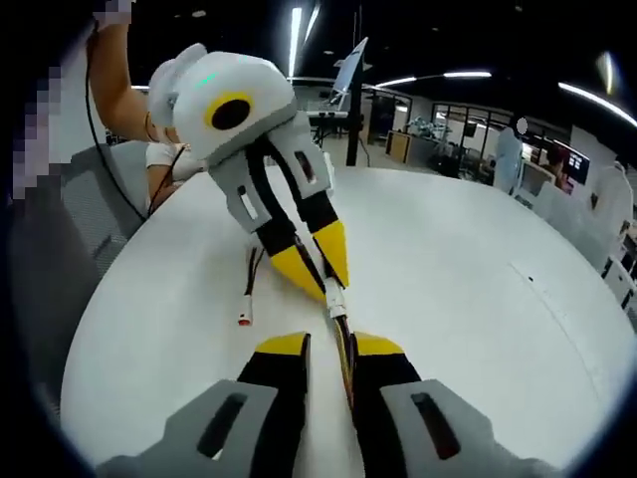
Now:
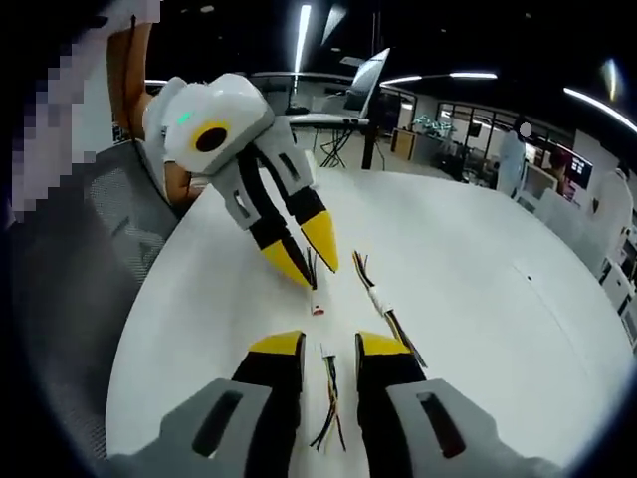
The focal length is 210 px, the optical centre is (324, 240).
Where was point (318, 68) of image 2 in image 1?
[312, 72]
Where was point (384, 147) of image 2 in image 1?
[378, 150]
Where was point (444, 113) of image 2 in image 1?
[439, 114]
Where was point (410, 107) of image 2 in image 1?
[405, 109]
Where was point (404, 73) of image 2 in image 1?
[399, 74]
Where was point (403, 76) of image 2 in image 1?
[398, 78]
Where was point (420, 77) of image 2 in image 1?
[415, 78]
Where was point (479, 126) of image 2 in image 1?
[474, 127]
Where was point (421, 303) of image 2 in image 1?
[388, 314]
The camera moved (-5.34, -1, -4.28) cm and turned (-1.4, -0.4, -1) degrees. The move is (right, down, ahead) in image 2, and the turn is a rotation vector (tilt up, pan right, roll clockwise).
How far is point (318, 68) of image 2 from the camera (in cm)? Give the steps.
In image 1: (312, 72)
Lens distortion: too large to triangulate
Estimated depth ≈ 432.8 cm
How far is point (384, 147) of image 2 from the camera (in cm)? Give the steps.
In image 1: (378, 150)
Lens distortion: too large to triangulate
Estimated depth ≈ 479.1 cm
